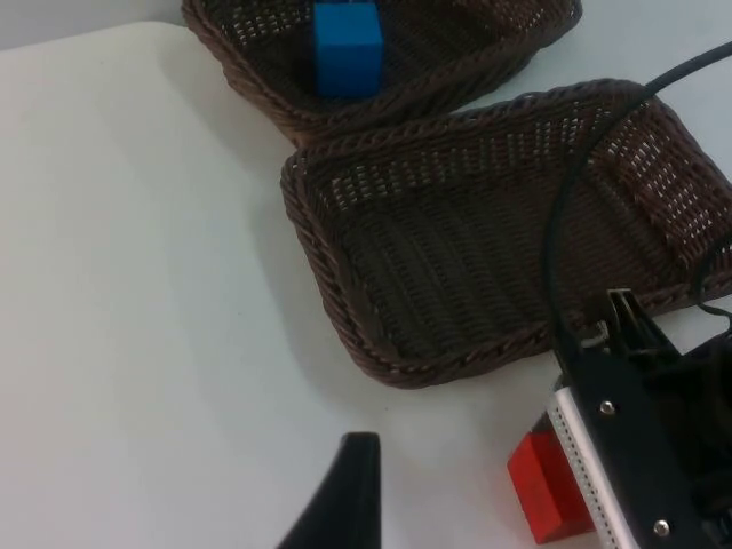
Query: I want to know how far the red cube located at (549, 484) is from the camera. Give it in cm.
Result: 37.1cm
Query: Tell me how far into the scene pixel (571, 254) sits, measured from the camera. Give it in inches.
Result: 19.8in
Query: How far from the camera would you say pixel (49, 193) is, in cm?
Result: 52.1cm
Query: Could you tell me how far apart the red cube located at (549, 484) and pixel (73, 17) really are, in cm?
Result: 54.1cm
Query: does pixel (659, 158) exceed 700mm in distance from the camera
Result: no
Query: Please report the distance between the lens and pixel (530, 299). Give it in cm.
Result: 48.0cm
